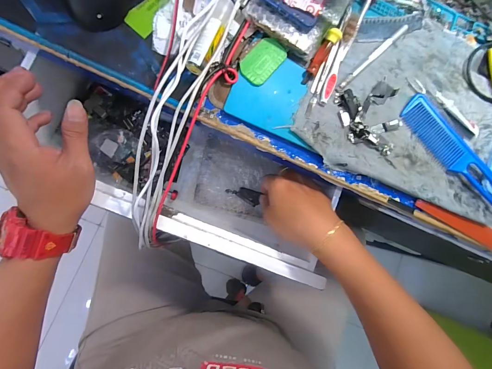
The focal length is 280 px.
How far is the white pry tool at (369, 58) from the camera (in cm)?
33.8
